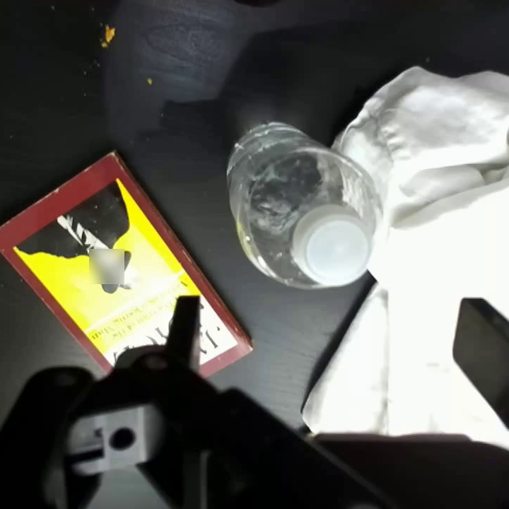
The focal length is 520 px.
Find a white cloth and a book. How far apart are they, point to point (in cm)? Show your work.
White cloth: at (487, 170), depth ≈ 33.3 cm
Book: at (91, 246), depth ≈ 36.1 cm
Difference in the image plane ≈ 26.6 cm
Depth difference = 36.1 - 33.3 = 2.8 cm
Straight-line distance = √(difference in the image plane² + depth difference²) = √(26.6² + 2.8²) = 26.7 cm
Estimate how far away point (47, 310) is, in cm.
39.0
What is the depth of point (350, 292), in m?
0.393
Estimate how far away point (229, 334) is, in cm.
39.1
